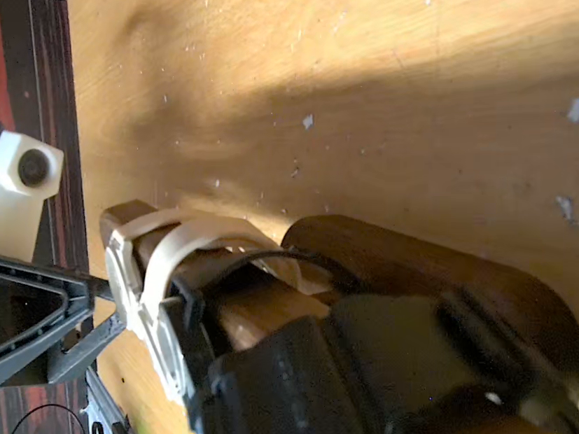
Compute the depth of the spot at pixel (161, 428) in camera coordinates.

The spot at pixel (161, 428) lies at roughly 44.2 cm from the camera.

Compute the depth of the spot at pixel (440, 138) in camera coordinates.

The spot at pixel (440, 138) lies at roughly 16.5 cm from the camera.

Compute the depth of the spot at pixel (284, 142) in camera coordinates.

The spot at pixel (284, 142) lies at roughly 24.1 cm from the camera.

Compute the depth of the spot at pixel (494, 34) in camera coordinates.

The spot at pixel (494, 34) lies at roughly 14.9 cm from the camera.

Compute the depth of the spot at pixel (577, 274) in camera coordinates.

The spot at pixel (577, 274) lies at roughly 13.0 cm from the camera.

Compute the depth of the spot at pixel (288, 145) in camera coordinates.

The spot at pixel (288, 145) lies at roughly 23.8 cm from the camera.

